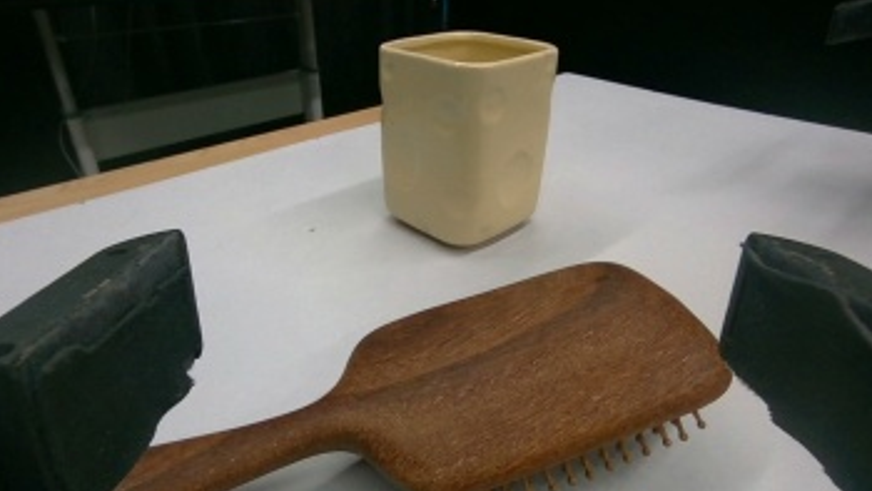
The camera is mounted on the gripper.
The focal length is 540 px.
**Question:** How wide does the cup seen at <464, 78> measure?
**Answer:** 9.9 centimeters

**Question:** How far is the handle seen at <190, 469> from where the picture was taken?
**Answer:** 16.8 centimeters

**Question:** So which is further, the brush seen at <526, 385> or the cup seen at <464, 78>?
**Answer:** the cup

